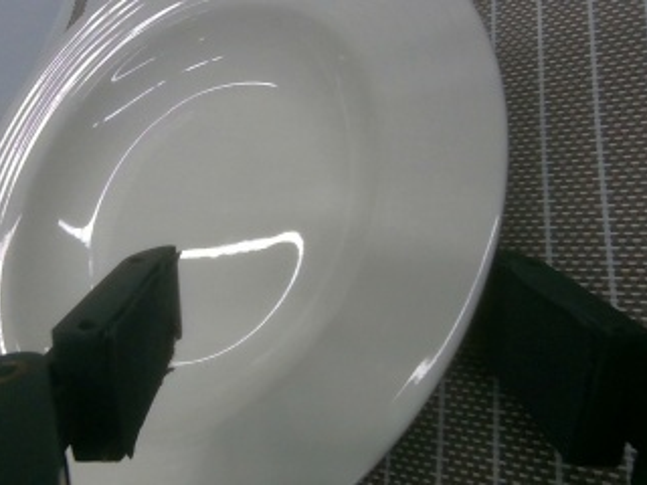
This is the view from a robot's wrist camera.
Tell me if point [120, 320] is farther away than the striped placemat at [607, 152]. No
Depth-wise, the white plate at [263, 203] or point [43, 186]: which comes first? The white plate at [263, 203]
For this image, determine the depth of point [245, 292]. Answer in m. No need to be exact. Approx. 0.15 m
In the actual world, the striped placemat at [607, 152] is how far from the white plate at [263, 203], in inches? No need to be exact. Approx. 4 in
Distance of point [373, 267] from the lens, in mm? Approx. 104 mm
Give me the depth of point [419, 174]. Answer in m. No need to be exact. Approx. 0.10 m
